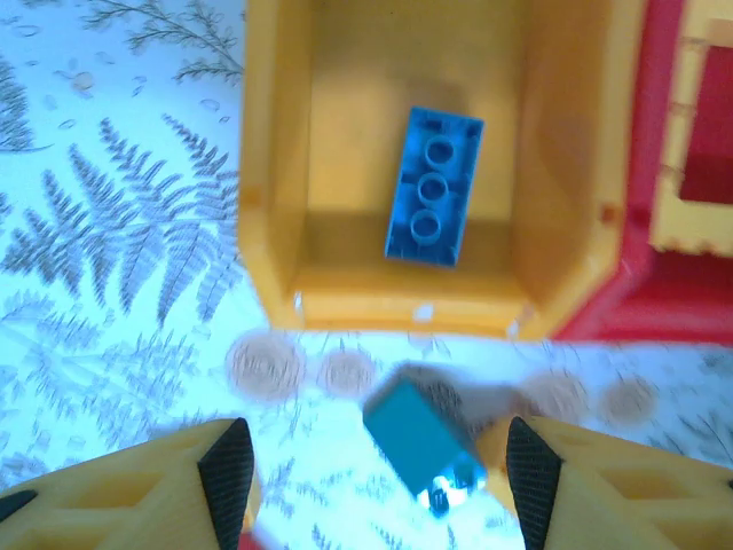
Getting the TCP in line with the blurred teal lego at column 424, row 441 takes 1 inch to the right and 3 inches down.
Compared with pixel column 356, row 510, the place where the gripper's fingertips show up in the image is higher.
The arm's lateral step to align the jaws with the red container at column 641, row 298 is 4 inches to the right.
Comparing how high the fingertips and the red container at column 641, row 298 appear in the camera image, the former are lower.
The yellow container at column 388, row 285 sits 4 inches from the gripper's fingertips.
